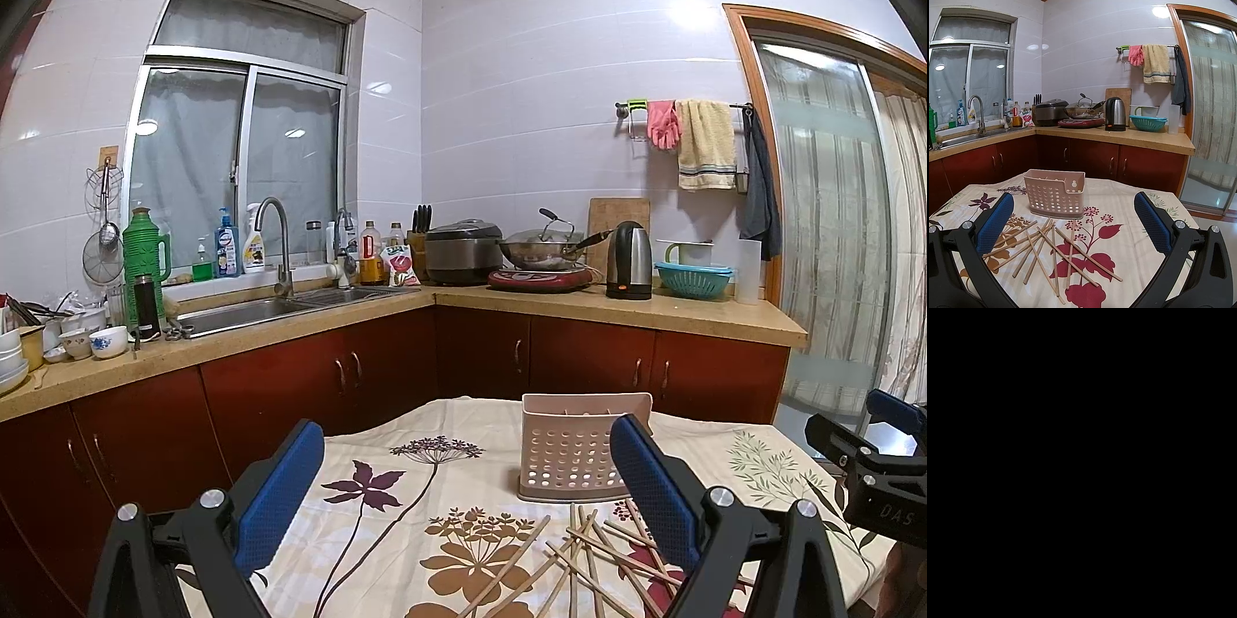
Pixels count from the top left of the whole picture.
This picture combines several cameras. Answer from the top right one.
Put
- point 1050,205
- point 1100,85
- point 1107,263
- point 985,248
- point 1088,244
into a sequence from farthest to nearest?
point 1100,85
point 1050,205
point 1088,244
point 1107,263
point 985,248

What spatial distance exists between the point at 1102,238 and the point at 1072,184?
19.6cm

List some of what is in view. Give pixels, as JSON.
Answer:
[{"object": "tablecloth", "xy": [1133, 213]}]

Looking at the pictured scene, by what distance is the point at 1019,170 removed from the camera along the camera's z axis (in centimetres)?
109.0

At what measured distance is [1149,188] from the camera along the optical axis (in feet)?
2.475

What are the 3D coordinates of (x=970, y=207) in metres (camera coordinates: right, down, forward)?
(-0.449, 0.221, 0.429)

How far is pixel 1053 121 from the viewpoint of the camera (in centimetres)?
126.1

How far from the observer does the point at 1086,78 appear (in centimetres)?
140.2

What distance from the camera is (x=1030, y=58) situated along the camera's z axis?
1.528m

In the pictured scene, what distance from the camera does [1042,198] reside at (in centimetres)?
43.2

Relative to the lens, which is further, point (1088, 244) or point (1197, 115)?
point (1197, 115)

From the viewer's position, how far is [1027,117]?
1364 mm

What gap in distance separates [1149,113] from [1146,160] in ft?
1.469

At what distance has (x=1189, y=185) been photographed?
50.22 inches

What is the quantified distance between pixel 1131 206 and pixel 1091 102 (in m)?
0.838

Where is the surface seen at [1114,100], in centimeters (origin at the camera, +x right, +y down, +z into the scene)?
(20.9, -35.2, 90.7)

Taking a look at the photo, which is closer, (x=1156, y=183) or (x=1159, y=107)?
(x=1156, y=183)

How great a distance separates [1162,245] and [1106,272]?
0.943 ft
